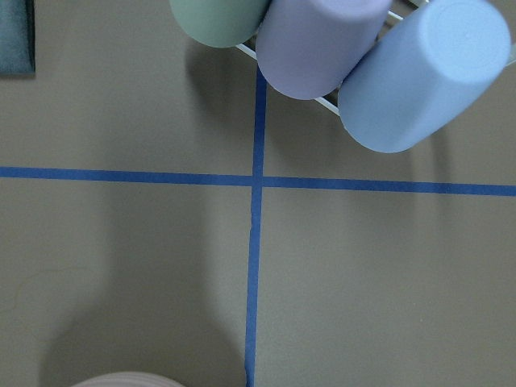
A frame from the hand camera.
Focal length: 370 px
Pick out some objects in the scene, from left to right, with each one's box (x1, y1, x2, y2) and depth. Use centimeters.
- dark teal cloth: [0, 0, 35, 74]; 34.1 cm
- light green cup: [169, 0, 271, 48]; 26.6 cm
- light blue cup: [339, 0, 511, 153]; 19.5 cm

